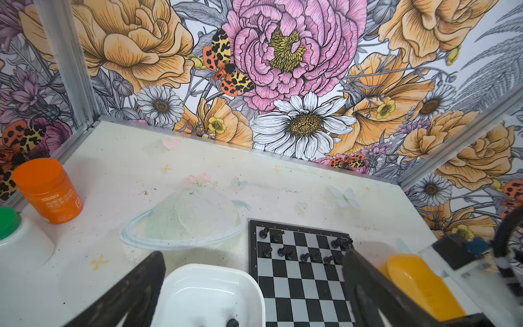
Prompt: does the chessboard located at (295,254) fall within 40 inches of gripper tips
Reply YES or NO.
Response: YES

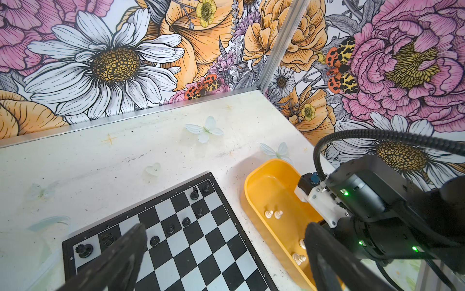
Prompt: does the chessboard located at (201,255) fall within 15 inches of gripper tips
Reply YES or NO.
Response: YES

